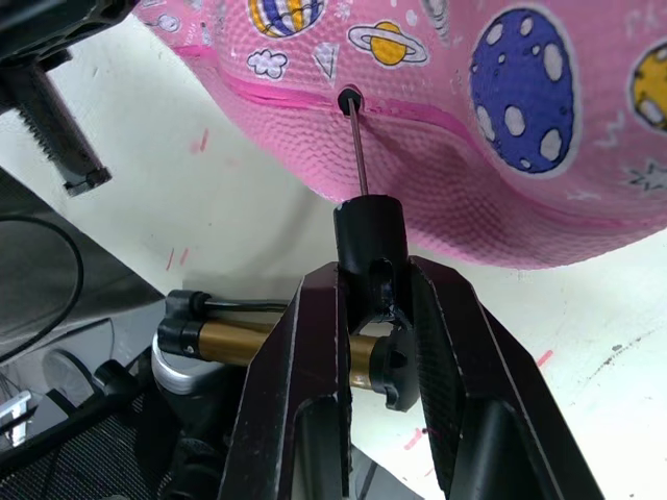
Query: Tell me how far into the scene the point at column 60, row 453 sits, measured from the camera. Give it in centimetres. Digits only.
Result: 53.7
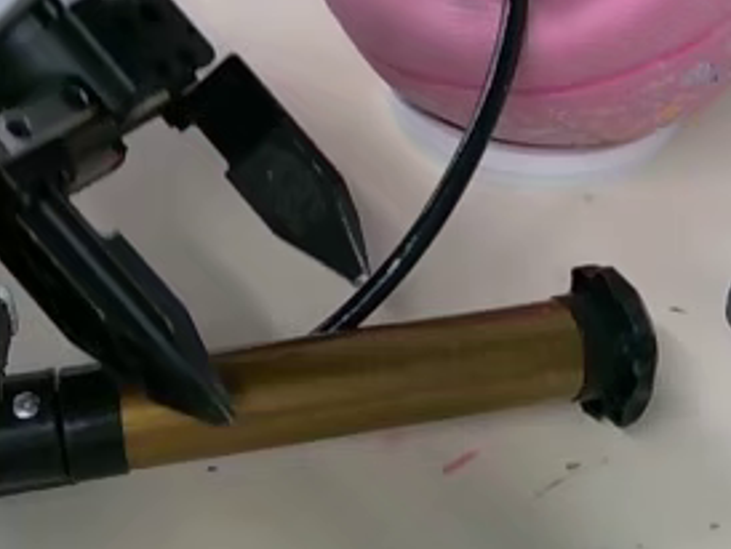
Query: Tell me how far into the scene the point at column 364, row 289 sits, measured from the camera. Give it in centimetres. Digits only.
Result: 30.5
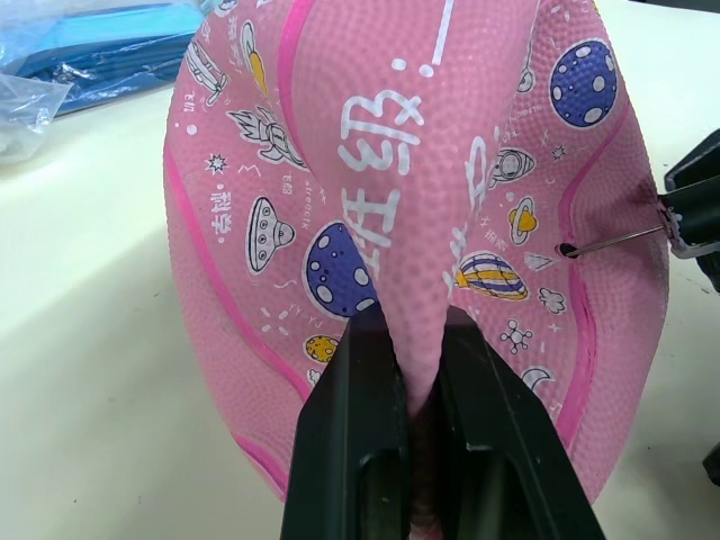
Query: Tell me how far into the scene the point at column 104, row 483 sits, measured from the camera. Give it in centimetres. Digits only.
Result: 17.2
